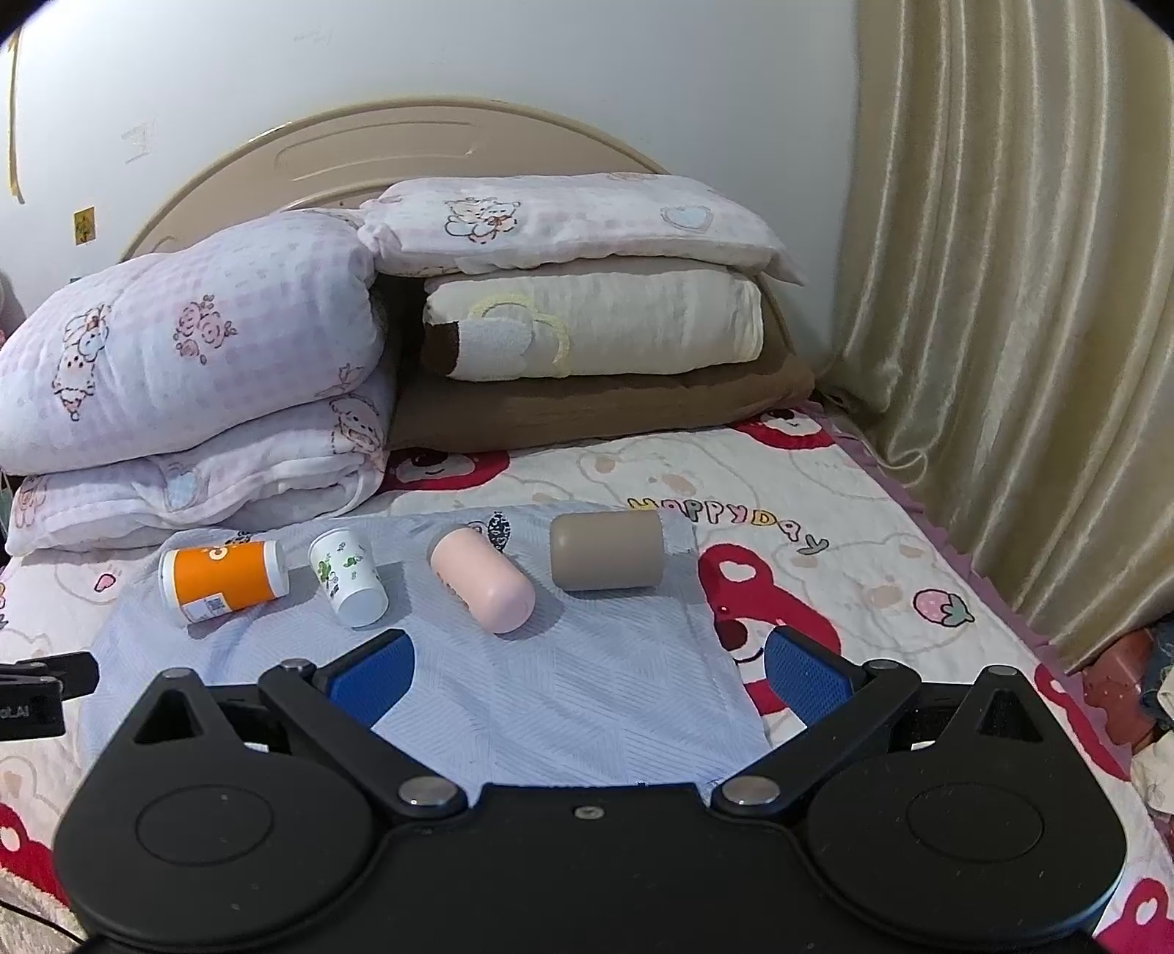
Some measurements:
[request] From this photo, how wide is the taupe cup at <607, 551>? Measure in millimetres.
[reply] 75 mm.
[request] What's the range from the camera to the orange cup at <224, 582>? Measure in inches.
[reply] 17.7 in.
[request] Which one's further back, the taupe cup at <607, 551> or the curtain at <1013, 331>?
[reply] The curtain.
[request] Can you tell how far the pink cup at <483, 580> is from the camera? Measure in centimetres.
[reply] 47.4 cm.
